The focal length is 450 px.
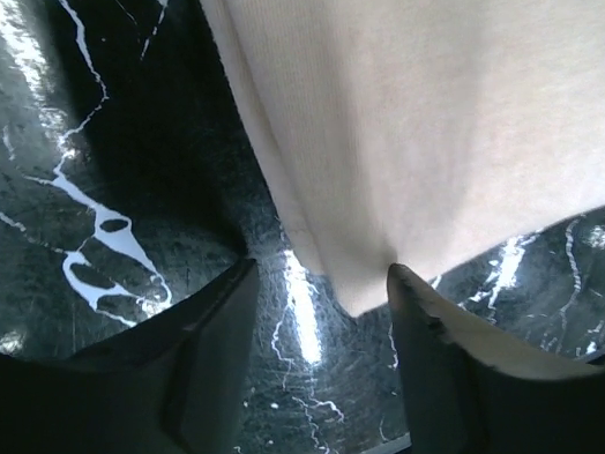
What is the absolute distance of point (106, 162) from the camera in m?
0.122

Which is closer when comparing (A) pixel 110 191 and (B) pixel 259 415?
(A) pixel 110 191

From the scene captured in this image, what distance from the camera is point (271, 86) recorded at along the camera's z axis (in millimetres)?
107

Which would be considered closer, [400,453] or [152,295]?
[152,295]

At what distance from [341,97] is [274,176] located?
3.1 cm

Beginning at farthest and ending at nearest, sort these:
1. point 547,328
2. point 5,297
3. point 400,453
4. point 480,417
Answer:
point 400,453 > point 547,328 > point 5,297 > point 480,417

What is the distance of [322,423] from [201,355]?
171mm

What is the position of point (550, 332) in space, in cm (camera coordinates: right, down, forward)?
(14.8, 6.3, 26.1)

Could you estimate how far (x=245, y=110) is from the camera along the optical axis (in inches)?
4.58

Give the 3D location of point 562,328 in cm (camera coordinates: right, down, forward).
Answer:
(15.8, 6.2, 26.4)

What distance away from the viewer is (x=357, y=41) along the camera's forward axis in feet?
0.335

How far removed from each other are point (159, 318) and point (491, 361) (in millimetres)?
66

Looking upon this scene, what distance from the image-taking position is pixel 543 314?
0.808ft

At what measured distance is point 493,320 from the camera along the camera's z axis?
0.232m

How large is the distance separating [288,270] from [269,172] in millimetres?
49

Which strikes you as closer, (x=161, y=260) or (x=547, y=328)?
(x=161, y=260)

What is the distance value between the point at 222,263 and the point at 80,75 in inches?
2.82

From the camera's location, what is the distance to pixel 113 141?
0.120m

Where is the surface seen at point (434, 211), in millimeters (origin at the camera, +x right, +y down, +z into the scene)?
(42, -5, 141)

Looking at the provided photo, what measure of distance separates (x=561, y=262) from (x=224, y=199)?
0.179 meters

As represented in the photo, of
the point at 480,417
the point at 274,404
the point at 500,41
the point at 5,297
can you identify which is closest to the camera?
the point at 480,417

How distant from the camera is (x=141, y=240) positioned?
0.139 meters

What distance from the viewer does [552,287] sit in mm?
233
